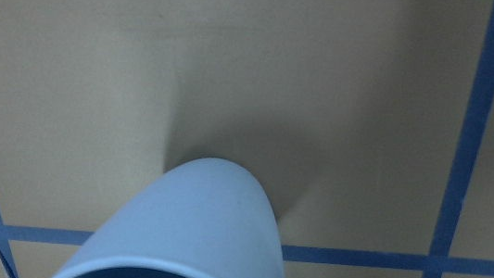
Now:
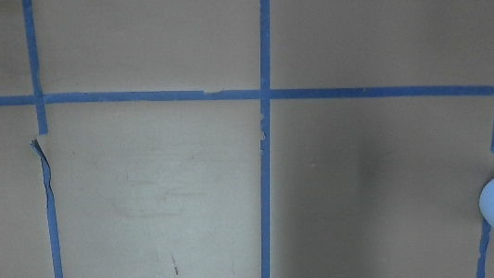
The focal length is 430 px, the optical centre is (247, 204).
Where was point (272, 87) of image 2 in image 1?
out of view
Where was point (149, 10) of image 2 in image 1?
out of view
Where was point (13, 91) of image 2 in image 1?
out of view
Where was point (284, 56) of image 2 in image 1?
out of view
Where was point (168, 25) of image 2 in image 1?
out of view
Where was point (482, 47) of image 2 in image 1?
out of view
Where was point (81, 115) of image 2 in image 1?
out of view
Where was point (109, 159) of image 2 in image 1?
out of view
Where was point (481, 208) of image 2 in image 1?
out of view
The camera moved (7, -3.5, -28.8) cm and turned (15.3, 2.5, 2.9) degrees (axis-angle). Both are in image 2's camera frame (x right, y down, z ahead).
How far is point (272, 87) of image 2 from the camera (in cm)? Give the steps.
In image 1: out of view, so can't triangulate
Depth: about 44.4 cm
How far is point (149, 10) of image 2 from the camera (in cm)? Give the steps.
In image 1: out of view, so can't triangulate
Depth: about 43.2 cm
